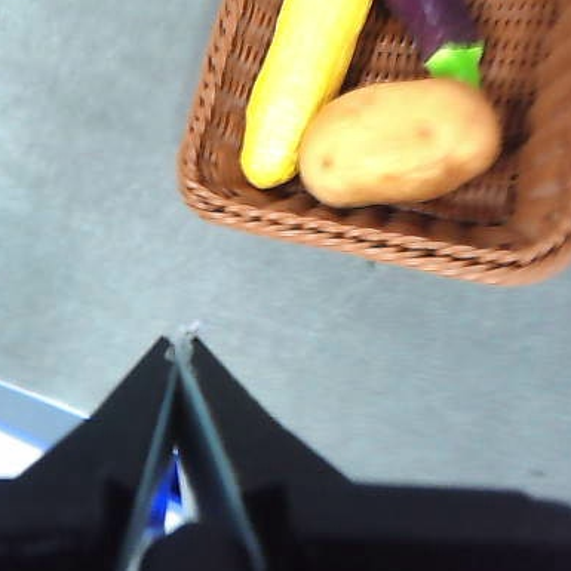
the tan potato real width (meters): 0.058
the tan potato @ (398, 141) distance from the yellow oblong vegetable @ (307, 63) (meters): 0.070
which nearer the woven basket vs the yellow oblong vegetable: woven basket
depth to the tan potato (meters): 0.306
